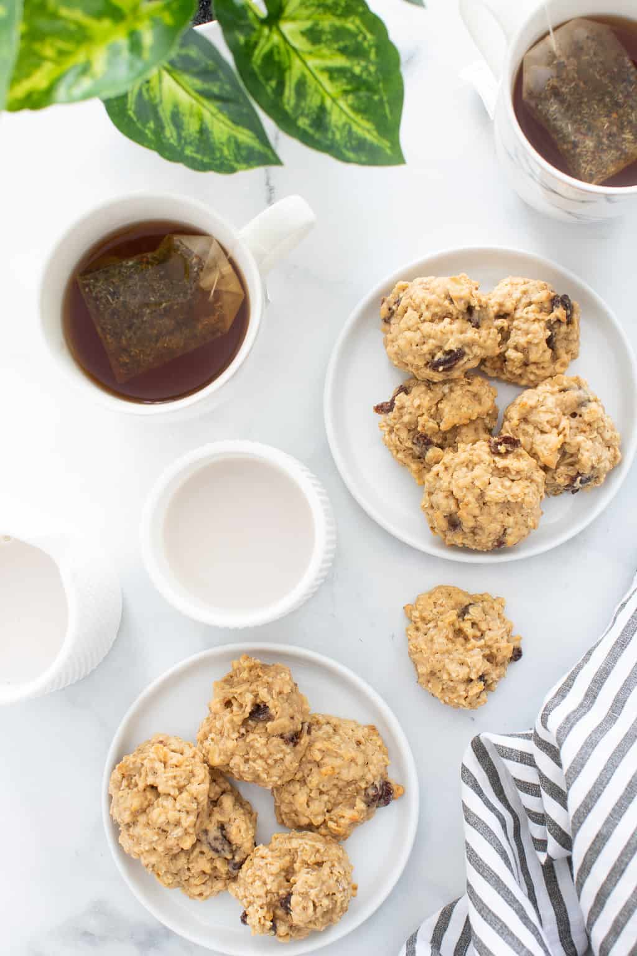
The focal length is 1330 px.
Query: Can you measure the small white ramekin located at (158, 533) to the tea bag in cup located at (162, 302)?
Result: As the crow flies, the small white ramekin located at (158, 533) to the tea bag in cup located at (162, 302) is 105 mm.
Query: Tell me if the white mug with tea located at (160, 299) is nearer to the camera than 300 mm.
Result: No.
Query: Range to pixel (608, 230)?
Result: The distance from the camera to pixel (608, 230) is 626 mm.
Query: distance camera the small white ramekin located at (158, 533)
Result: In camera coordinates, the small white ramekin located at (158, 533) has a depth of 597 mm.
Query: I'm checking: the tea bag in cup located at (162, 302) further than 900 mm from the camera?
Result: No.
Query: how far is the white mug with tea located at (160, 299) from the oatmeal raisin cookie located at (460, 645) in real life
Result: The white mug with tea located at (160, 299) lies at a distance from the oatmeal raisin cookie located at (460, 645) of about 206 mm.
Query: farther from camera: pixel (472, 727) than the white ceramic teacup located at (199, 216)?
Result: Yes.
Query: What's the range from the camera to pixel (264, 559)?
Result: Along the camera's viewing axis, pixel (264, 559) is 614 mm out.
